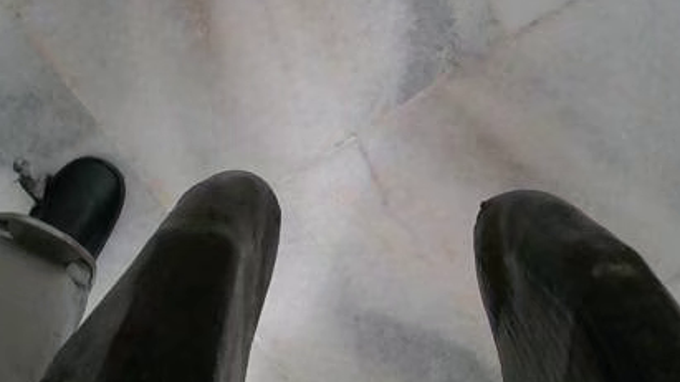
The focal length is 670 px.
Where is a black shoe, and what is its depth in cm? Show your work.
Position in the image: (83, 195)
Endpoints: (47, 182), (118, 217)
Span in pixels = √((118 - 47)² + (217 - 182)²) = 79 px
Real span ≈ 7.4 cm
Depth = focal length · real span / span in pixels = 670 · 7.4 / 79 = 62.8 cm
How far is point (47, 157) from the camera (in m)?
0.633
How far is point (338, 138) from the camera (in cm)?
67.2
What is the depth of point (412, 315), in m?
0.732
